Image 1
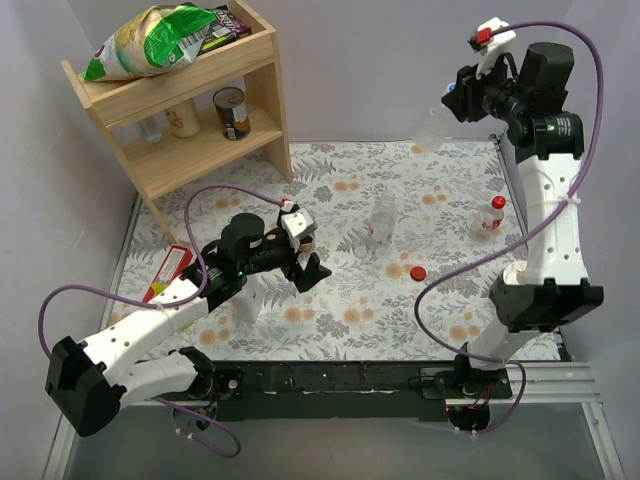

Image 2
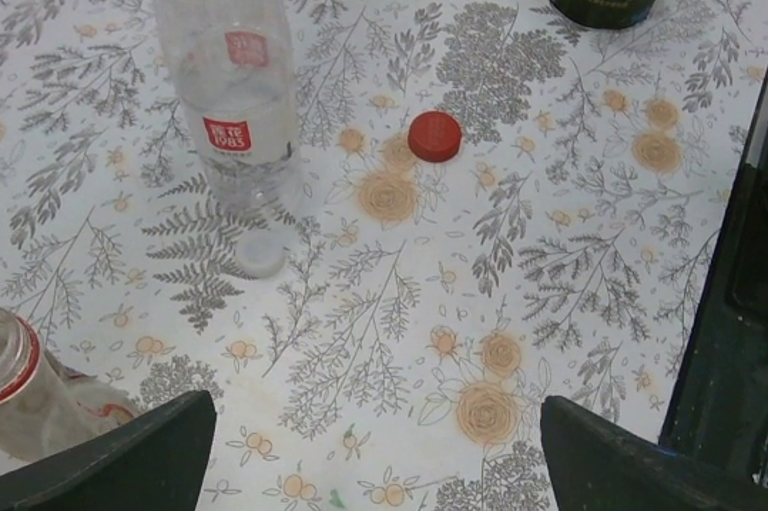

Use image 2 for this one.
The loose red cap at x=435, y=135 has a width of 39 mm.
